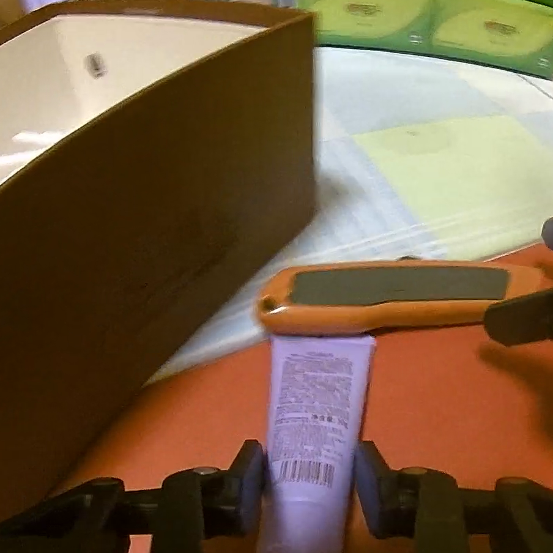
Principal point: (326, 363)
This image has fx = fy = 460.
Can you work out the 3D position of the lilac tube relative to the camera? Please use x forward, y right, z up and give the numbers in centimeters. (15.7, 0.2, -2.7)
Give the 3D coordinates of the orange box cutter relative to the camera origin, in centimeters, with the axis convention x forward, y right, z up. (19.5, 3.1, 1.4)
